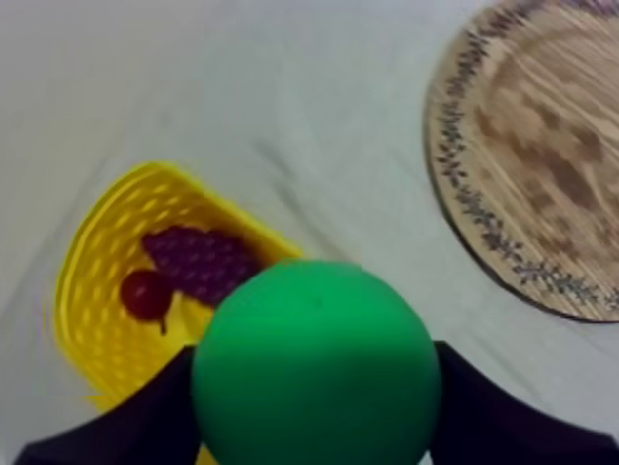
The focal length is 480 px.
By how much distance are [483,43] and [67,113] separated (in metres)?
0.420

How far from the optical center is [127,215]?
0.395 meters

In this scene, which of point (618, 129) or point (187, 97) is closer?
point (618, 129)

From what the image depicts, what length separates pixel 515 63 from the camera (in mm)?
409

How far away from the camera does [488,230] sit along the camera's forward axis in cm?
39.2

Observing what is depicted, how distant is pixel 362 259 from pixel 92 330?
0.254 metres

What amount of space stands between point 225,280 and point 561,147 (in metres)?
0.325

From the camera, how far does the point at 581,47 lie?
38.7cm

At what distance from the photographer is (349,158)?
44.8 cm

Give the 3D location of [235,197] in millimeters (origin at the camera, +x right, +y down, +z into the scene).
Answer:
(-74, -35, 473)

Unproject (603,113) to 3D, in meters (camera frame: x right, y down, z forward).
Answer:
(0.275, -0.112, 0.375)

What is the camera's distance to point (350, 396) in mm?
92

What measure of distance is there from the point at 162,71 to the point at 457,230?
35.0 centimetres

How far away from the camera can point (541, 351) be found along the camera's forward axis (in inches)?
14.44

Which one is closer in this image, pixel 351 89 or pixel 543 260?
pixel 543 260

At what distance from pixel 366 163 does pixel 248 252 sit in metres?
0.136

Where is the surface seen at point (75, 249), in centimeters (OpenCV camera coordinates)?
(-20.2, 1.4, 38.0)

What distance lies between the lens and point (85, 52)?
404mm

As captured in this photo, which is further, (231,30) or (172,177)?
(231,30)

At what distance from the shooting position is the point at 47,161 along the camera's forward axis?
17.56 inches

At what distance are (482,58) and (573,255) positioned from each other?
202 mm
